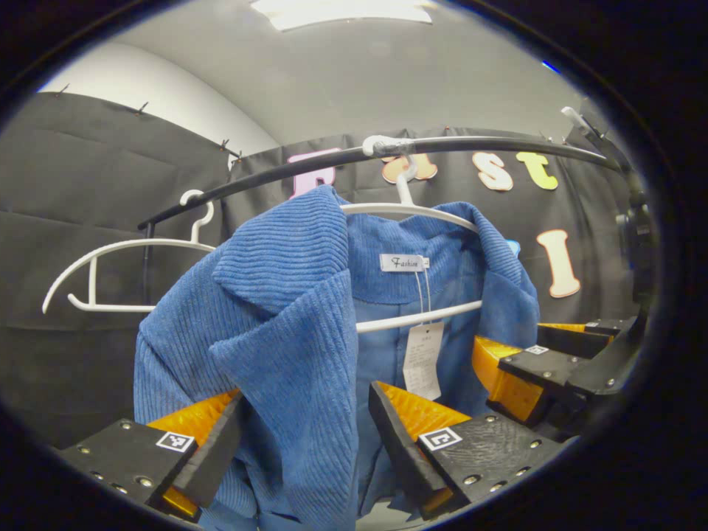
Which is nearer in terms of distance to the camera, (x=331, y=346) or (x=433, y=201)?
(x=331, y=346)

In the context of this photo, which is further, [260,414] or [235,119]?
[235,119]

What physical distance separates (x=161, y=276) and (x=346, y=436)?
97.2cm

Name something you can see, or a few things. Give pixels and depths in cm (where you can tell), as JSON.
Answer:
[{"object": "blue corduroy jacket", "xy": [307, 324], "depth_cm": 10.5}, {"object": "rail", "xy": [278, 172], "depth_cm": 25.7}, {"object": "spare hanger", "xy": [94, 282]}]

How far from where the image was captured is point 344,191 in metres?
1.008

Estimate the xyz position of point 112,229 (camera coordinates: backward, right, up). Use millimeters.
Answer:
(-506, -864, 160)

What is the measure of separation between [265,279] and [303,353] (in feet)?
0.157

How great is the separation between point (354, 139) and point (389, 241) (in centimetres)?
111.3

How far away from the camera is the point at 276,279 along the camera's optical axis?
0.384ft

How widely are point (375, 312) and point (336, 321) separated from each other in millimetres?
97

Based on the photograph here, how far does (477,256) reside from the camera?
24.1cm

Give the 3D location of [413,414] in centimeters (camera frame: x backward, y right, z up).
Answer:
(-10.0, 3.7, -8.8)

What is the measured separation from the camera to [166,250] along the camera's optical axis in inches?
29.13

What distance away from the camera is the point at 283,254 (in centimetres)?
12.4

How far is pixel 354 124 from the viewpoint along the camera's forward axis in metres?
2.310

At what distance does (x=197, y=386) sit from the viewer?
104 mm

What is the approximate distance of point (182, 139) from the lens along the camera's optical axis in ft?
2.776

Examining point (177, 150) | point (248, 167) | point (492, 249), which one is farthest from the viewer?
point (248, 167)
